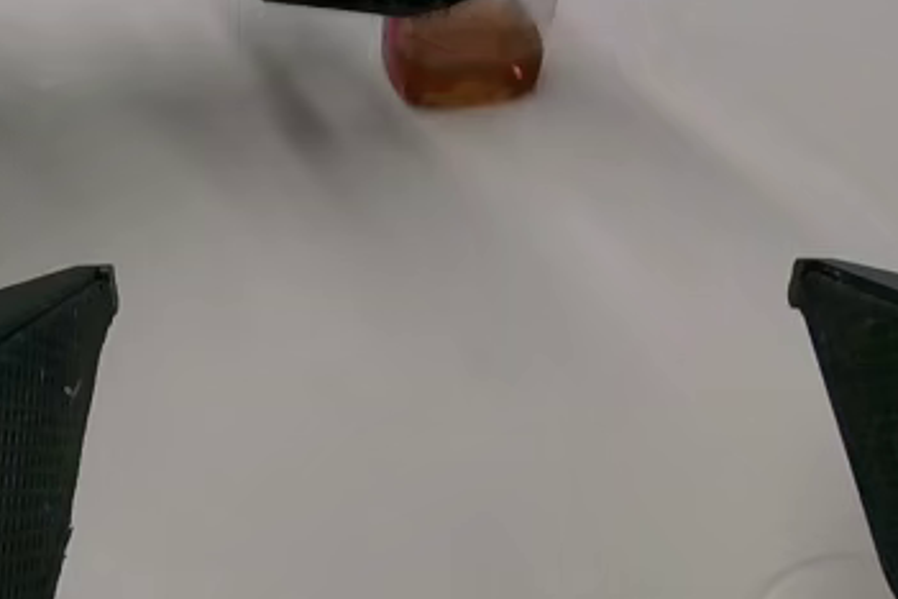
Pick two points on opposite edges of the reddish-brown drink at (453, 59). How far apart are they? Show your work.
True size ~ 5.8 cm
Edges: (387, 75), (541, 38)
Apparent size = sqrt((541 - 387)**2 + (75 - 38)**2) = 158 px
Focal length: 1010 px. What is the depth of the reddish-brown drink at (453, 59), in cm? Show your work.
Depth = focal length * true size / apparent size = 1010 * 5.8 / 158 = 37.1 cm
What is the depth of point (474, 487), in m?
0.252
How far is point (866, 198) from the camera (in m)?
0.347
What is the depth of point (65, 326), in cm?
8.9
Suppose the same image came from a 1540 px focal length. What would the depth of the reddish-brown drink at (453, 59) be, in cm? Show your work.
Depth = focal length * true size / apparent size = 1540 * 5.8 / 158 = 56.5 cm
